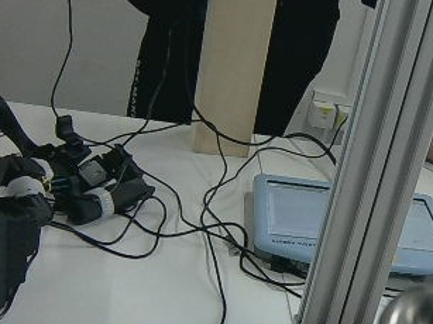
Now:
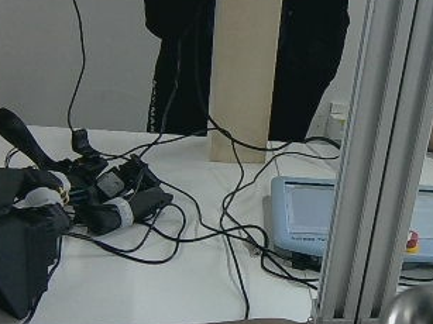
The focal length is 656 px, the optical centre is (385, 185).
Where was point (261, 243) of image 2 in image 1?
[241, 242]
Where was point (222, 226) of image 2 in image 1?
[202, 222]
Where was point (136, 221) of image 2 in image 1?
[116, 213]
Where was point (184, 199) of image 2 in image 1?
[165, 191]
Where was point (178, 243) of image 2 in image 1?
[158, 237]
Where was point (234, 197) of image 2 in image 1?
[216, 193]
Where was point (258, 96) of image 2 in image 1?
[246, 91]
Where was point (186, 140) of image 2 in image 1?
[170, 129]
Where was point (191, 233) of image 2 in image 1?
[171, 227]
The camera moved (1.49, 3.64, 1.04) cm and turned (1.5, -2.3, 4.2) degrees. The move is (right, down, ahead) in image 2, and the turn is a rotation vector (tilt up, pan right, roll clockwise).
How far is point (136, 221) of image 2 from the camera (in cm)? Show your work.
Same point in image 1: (116, 213)
Lens distortion: small
With the camera's turn undone = (116, 213) rotated by (-1.5, 2.3, -4.2) degrees = (149, 248)
Parallax in y = 248 - 221 = 27 px
Pixels from centre = 248 - 185 = 63 px
Depth = (focal length * move down - pixels from centre * move ahead) / parallax = (656 * 3.64 - 63 * 1.04) / 27 = (2387.84 - 65.52) / 27 = 2322.32 / 27 = 86.0 cm
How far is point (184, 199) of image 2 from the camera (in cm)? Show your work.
Same point in image 1: (165, 191)
Lens distortion: small
With the camera's turn undone = (165, 191) rotated by (-1.5, 2.3, -4.2) degrees = (195, 223)
Parallax in y = 223 - 199 = 24 px
Pixels from centre = 223 - 185 = 38 px
Depth = (focal length * move down - pixels from centre * move ahead) / parallax = (656 * 3.64 - 38 * 1.04) / 24 = (2387.84 - 39.52) / 24 = 2348.32 / 24 = 97.8 cm
